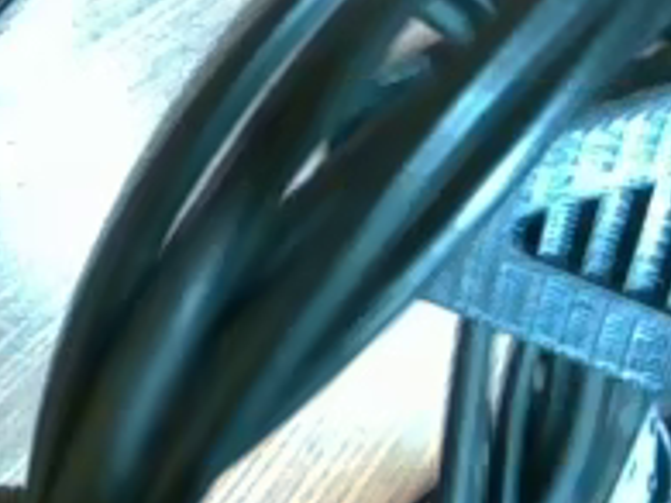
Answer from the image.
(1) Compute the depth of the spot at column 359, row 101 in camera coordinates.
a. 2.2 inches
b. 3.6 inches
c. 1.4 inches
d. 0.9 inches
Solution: b
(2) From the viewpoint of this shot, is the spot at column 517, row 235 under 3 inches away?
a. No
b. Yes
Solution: a
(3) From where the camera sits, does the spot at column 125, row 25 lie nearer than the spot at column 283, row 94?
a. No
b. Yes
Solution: a
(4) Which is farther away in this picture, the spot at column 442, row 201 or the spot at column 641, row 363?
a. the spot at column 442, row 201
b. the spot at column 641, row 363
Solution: b
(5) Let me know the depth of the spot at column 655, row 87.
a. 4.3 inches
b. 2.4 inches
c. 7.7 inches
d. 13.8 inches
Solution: a
